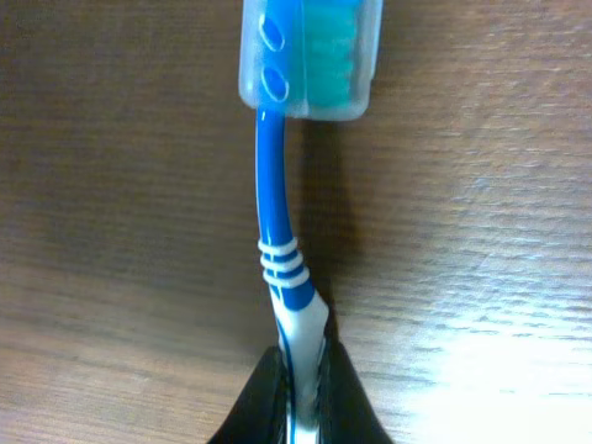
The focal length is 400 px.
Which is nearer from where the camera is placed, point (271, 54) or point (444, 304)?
point (271, 54)

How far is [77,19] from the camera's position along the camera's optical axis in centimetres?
9.0

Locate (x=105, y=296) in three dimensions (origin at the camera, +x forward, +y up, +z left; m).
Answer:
(0.106, -0.020, 0.051)

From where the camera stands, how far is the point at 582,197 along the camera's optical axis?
8.3 centimetres

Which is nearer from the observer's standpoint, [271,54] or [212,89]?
[271,54]

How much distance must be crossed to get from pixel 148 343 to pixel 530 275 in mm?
96

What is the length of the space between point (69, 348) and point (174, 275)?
4.1 cm

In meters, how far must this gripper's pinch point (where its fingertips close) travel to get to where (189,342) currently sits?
0.03

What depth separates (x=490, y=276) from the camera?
0.295 ft

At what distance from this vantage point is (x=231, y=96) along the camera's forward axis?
89 millimetres

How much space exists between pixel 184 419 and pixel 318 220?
0.07 meters

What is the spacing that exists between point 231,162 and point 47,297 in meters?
0.07

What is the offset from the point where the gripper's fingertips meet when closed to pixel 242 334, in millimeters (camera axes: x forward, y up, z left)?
(8, 6, 12)

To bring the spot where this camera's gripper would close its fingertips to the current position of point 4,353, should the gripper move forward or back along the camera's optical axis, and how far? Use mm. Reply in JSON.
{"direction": "forward", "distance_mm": 21}

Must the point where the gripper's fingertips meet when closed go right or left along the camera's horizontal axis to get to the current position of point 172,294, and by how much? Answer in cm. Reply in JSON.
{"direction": "left", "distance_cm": 3.0}

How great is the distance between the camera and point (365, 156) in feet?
0.29

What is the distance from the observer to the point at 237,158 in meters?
0.09

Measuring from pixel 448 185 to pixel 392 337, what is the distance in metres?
0.04

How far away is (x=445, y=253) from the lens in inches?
3.55

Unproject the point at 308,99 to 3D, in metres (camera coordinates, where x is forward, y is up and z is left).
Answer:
(0.072, 0.022, -0.002)

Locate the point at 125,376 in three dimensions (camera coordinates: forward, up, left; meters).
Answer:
(0.111, -0.044, 0.048)

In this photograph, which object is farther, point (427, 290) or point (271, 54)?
point (427, 290)

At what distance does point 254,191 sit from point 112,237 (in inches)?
1.58

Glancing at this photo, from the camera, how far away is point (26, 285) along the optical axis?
0.358ft

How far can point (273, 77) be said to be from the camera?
7.0 centimetres
